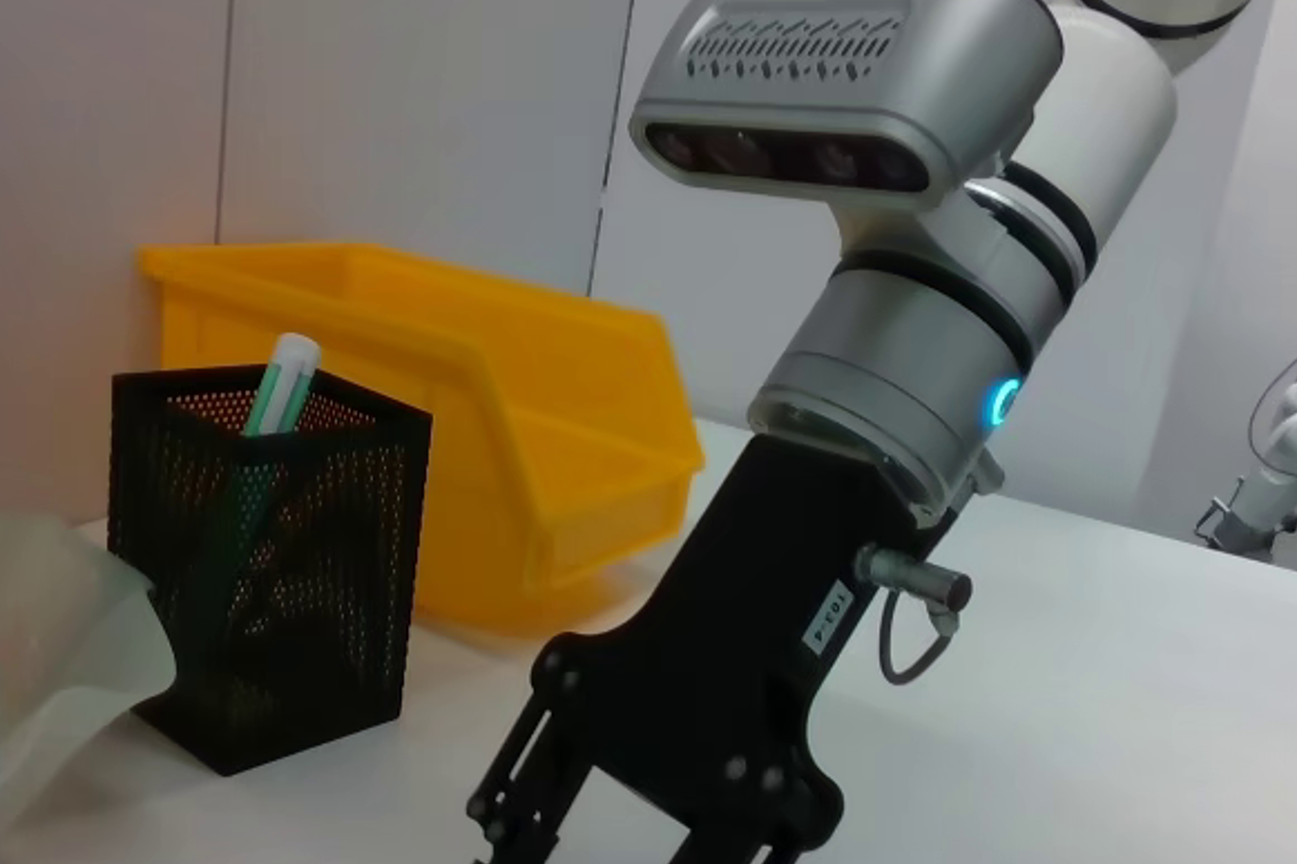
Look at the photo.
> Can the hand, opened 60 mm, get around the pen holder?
Nope
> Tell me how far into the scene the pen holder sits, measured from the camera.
407 mm
